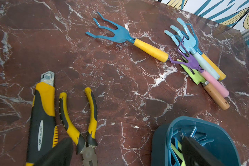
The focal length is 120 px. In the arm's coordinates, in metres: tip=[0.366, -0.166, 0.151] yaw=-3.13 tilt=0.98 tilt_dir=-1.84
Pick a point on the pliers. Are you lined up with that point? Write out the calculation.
Pliers: at (85, 145)
Going straight down, the gripper lands at: (98, 139)
Gap right in the image ≈ -0.022 m
Gap up in the image ≈ -0.008 m
Image right, in the arm's axes = (cos(yaw), sin(yaw)) = (cos(-3.13), sin(-3.13)) = (-1.000, -0.012)
Image up, in the arm's axes = (-sin(yaw), cos(yaw)) = (0.012, -1.000)
Move = gap right * image right + gap up * image up = -0.022 * (-1.000, -0.012) + (-0.008) * (0.012, -1.000) = (0.022, 0.008) m
New position = tip + move = (0.366, -0.166) + (0.022, 0.008) = (0.388, -0.158) m
Length of the move = sqrt(0.022^2 + 0.008^2) = 0.023 m
Lined up (within 0.02 m)? 0.023 >= 0.02, so no
